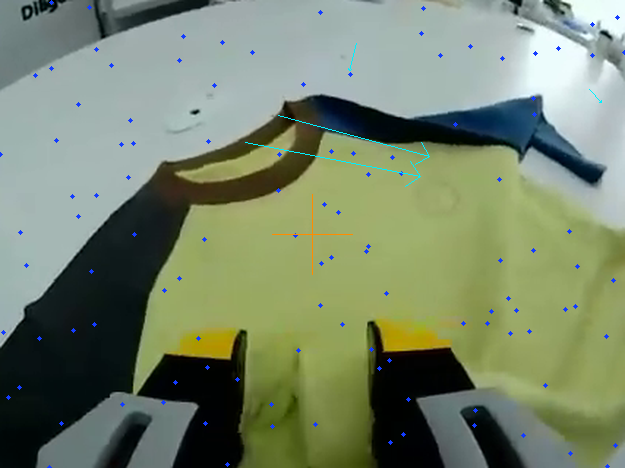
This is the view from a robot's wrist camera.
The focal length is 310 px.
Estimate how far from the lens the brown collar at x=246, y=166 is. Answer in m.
0.212 m
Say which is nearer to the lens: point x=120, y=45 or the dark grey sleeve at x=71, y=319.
the dark grey sleeve at x=71, y=319
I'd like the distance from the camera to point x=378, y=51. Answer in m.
0.397 m
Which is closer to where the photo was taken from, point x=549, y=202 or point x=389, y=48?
point x=549, y=202
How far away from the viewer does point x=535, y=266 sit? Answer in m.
0.165 m
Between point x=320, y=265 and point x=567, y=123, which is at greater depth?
point x=567, y=123
